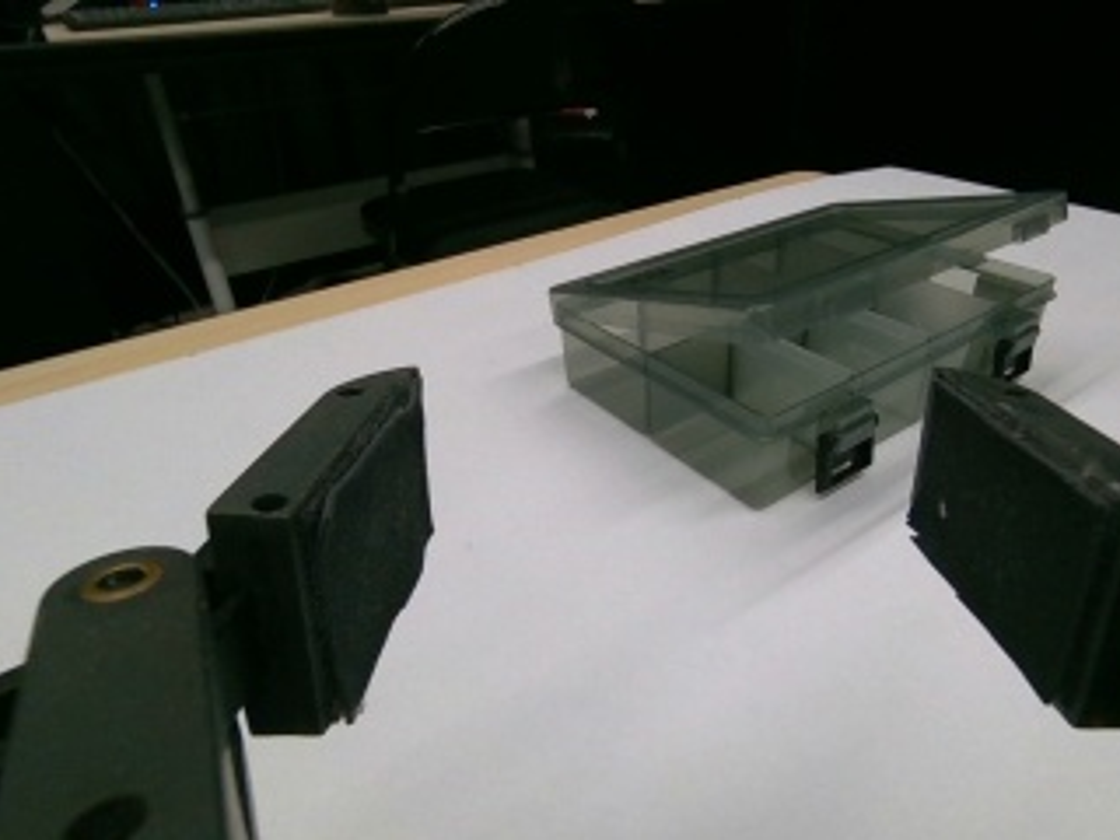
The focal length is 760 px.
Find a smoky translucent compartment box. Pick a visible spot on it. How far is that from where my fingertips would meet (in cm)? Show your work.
Where the fingertips would meet: at (659, 387), depth ≈ 10.8 cm
Smoky translucent compartment box: at (803, 376), depth ≈ 29.6 cm
Ahead = object depth - fingertip depth = 29.6 - 10.8 = 18.8 cm
Right of the fingertips ≈ 6.4 cm
Down from the fingertips ≈ -1.3 cm
Straight-line distance = √(ahead² + right² + down²) = √(18.8² + 6.4² + (-1.3)²) = 19.9 cm
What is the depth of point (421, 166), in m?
1.548
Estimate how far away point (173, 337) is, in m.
0.471
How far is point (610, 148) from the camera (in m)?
1.353
